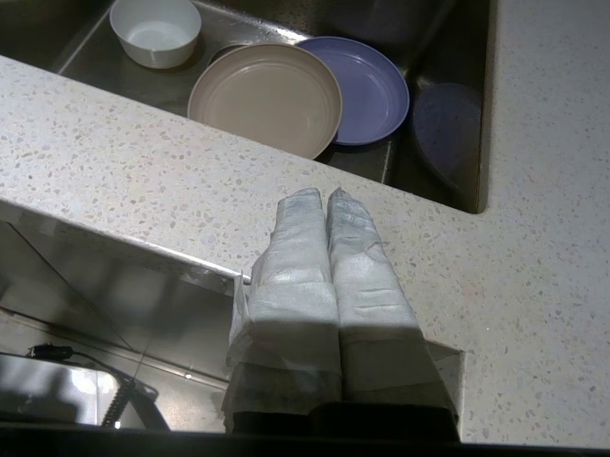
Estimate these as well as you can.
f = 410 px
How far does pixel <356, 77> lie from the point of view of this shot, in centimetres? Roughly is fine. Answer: 64 centimetres
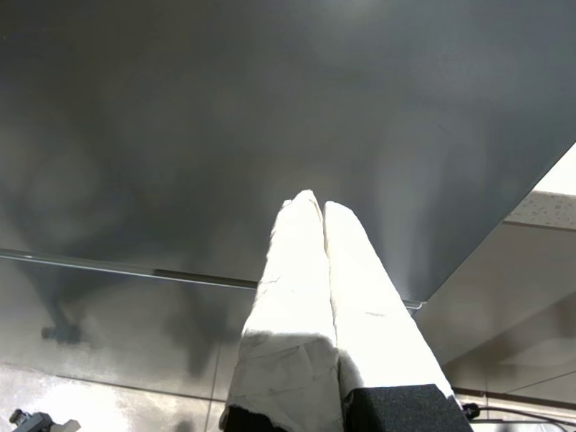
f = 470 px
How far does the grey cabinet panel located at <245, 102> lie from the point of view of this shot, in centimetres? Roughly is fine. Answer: 21 centimetres
